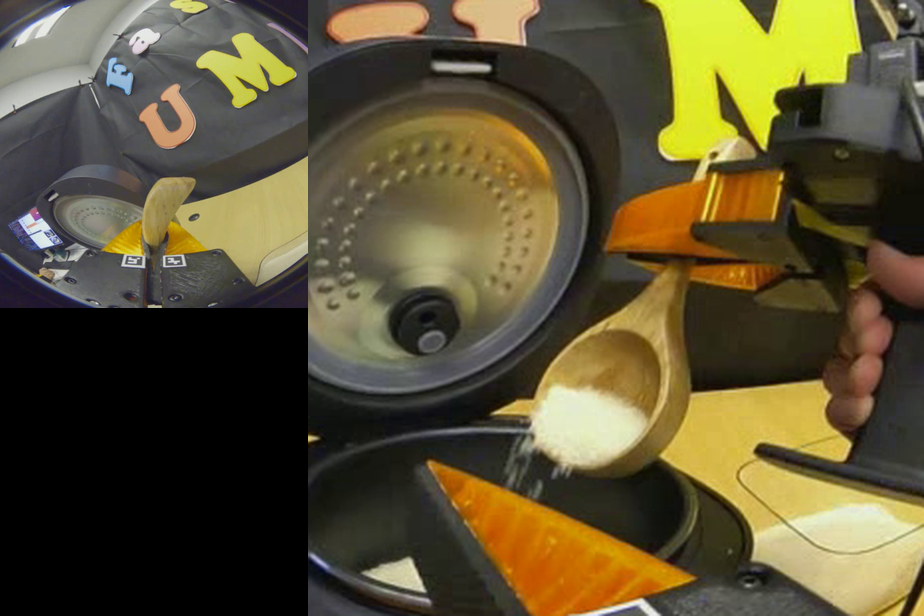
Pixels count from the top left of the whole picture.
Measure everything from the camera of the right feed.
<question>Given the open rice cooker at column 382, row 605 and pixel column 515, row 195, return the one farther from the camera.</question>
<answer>pixel column 515, row 195</answer>
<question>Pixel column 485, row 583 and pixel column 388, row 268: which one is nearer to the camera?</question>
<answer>pixel column 485, row 583</answer>
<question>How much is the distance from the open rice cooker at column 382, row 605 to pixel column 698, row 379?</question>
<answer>70.3 cm</answer>
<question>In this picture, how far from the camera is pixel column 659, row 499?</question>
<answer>31.8 cm</answer>
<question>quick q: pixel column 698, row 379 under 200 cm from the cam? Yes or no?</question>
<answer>yes</answer>
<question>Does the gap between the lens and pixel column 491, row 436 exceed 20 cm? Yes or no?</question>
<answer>yes</answer>
